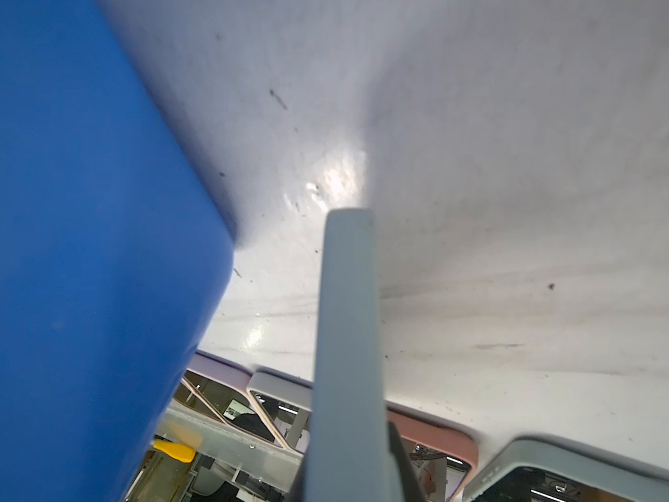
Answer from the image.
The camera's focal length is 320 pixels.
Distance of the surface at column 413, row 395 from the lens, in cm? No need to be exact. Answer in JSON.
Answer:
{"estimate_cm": 16}
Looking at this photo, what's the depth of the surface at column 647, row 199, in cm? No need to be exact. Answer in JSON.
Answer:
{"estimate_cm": 6}
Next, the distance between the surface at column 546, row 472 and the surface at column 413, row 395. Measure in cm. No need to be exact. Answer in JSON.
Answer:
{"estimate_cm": 6}
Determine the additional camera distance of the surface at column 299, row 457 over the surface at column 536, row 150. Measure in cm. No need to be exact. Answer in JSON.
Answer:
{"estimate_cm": 28}
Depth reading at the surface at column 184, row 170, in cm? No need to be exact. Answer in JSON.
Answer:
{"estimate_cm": 10}
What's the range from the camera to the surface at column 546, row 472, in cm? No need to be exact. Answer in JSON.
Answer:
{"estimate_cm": 13}
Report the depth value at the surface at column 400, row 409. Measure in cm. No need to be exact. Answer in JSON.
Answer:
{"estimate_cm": 17}
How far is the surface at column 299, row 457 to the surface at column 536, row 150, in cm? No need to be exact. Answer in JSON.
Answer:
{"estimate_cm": 37}
